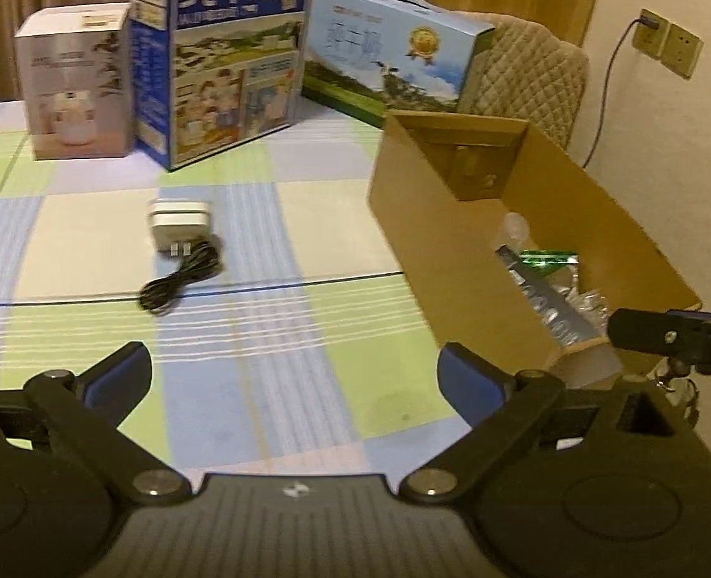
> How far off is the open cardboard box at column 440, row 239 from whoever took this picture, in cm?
42.0 cm
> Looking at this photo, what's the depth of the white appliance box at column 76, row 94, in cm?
46.0 cm
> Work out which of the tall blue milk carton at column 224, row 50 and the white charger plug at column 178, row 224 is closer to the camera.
the white charger plug
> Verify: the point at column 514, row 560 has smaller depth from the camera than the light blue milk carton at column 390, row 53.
yes
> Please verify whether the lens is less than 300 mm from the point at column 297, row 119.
no
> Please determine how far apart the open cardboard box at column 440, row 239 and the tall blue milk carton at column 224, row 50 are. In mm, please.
336 mm
